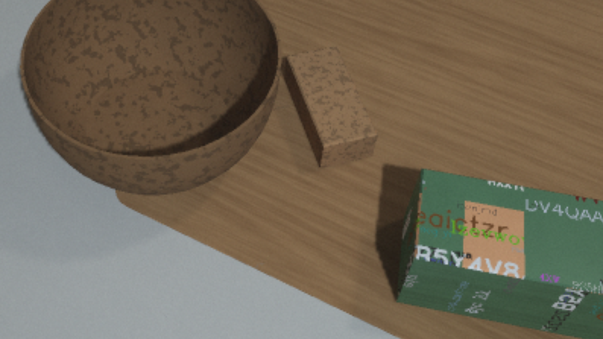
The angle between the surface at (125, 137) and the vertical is 90 deg.
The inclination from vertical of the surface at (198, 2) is 10 deg.
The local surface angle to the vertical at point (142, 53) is 41 deg.
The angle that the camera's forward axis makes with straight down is 33 deg.
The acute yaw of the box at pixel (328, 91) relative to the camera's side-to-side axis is 72 deg.
